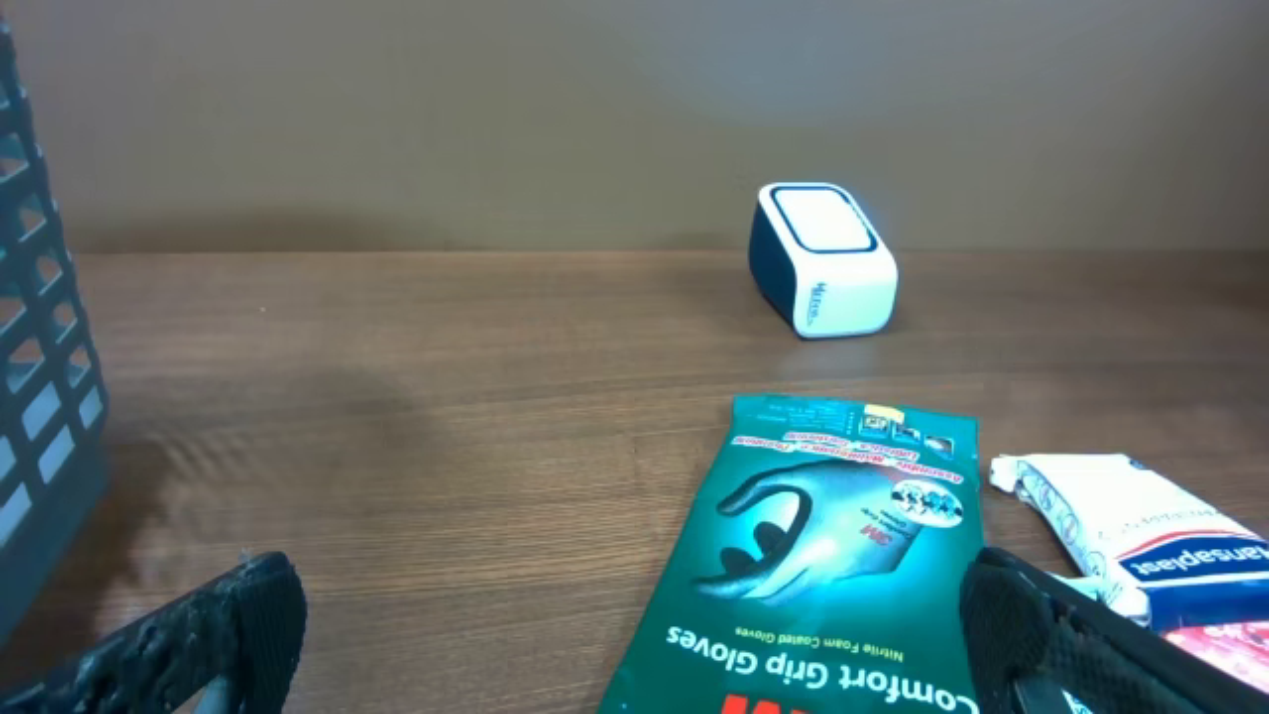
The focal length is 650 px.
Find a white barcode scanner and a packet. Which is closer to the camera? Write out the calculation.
White barcode scanner: pixel (821, 260), depth: about 47.9 cm
Packet: pixel (804, 615), depth: about 25.8 cm
Comparison: 25.8 < 47.9
Closer to the camera: packet
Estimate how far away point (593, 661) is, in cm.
25.9
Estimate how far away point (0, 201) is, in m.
0.237
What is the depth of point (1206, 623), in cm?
25.3
